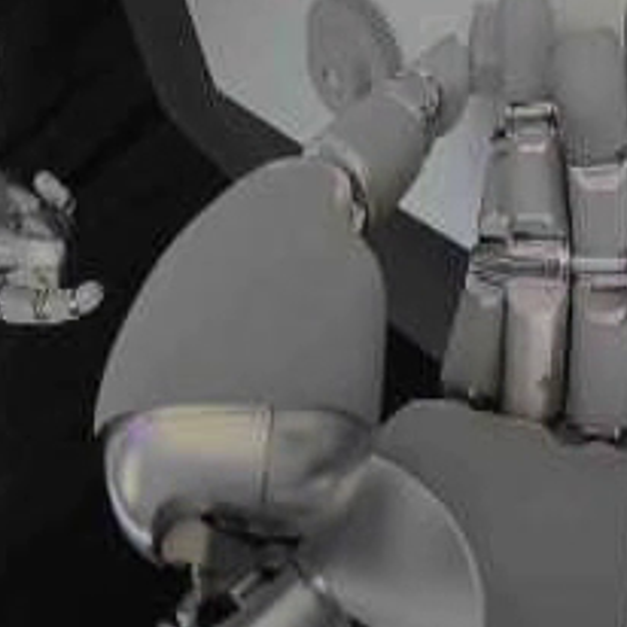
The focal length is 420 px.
> farther from camera: point (290, 135) or point (287, 28)?
point (290, 135)
> How far does point (59, 153) sit from point (287, 28)? Measure in mm. Leave out the unit.
1372
> Checking: how far is point (59, 153) from my camera right now? Measure in mm. Leave out the unit.
1252
> Estimate the distance between the camera and point (333, 74). Measure in mm. Leave out the unit.
171
